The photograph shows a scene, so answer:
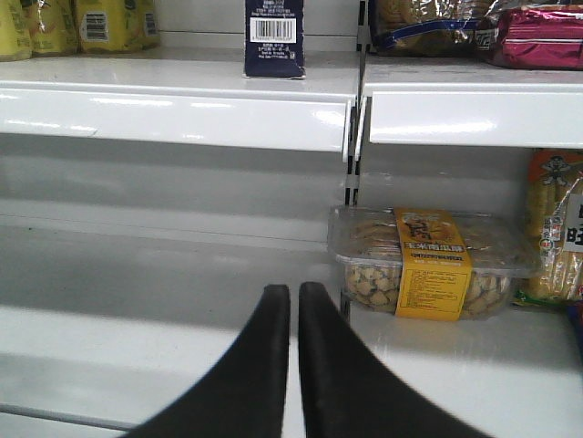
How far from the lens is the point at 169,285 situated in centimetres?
61.9

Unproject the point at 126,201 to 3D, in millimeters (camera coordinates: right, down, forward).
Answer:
(-265, -5, 724)

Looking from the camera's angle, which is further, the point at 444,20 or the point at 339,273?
the point at 339,273

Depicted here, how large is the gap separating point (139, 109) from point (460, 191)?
480 millimetres

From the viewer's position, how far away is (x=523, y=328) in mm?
534

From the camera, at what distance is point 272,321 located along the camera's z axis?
9.3 cm

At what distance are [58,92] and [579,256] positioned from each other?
578 mm

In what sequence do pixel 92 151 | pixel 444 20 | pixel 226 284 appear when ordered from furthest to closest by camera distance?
pixel 92 151
pixel 226 284
pixel 444 20

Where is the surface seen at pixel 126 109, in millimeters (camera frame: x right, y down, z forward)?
(-103, -59, 282)

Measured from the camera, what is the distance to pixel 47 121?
29.0 cm

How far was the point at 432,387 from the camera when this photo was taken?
0.451 metres

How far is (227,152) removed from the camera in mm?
664

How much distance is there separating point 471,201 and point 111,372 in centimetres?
49.9

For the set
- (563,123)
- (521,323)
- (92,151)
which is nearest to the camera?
(563,123)

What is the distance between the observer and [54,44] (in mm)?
451

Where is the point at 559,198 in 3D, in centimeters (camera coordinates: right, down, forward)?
(32.5, -0.7, 55.0)

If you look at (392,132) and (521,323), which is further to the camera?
(521,323)

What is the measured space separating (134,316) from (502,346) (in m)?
0.431

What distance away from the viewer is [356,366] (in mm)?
78

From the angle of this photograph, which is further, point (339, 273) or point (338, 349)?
point (339, 273)

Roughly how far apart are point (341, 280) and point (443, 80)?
35.0 centimetres

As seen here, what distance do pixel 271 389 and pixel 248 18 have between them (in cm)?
28.6

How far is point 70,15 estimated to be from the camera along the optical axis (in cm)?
47.7
